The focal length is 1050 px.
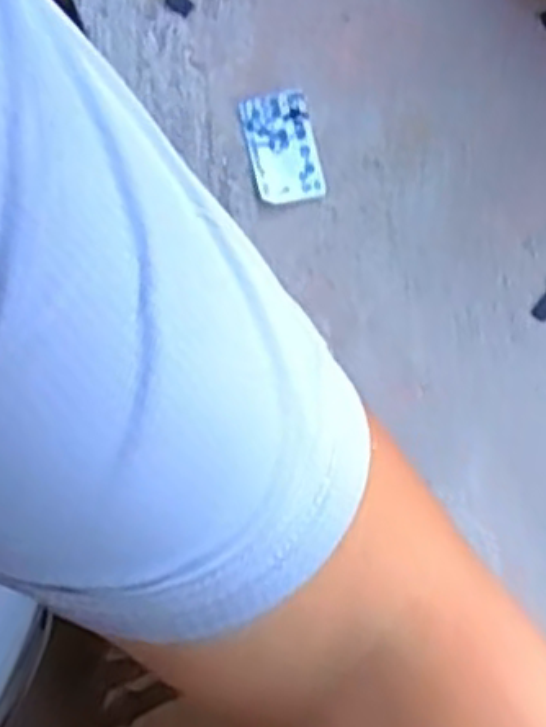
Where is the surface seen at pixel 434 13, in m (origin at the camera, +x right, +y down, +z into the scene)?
(0.075, -0.164, 0.472)

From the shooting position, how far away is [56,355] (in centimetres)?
20.3

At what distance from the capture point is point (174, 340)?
8.78 inches

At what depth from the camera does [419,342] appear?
1.503 feet

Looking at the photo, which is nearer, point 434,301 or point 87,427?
point 87,427

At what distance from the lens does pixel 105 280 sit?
21.0 centimetres

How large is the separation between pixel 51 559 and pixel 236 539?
3.8cm

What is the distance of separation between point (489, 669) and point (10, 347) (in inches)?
5.47

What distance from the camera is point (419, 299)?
1.505ft

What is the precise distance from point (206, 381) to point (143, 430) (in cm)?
1.9

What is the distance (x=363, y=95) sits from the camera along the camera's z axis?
0.466 meters

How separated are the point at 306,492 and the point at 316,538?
0.011m

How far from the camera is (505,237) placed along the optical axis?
1.498 ft

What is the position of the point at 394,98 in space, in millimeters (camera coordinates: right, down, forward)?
(55, -121, 465)

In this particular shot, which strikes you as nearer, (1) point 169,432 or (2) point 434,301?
(1) point 169,432

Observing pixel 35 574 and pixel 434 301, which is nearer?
pixel 35 574

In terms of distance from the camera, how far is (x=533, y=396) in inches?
17.82

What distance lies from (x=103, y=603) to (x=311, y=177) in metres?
0.269

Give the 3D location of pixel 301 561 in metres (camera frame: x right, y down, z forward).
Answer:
(0.007, 0.045, 0.249)

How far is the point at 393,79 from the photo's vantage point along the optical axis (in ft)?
1.532

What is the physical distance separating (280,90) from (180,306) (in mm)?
260
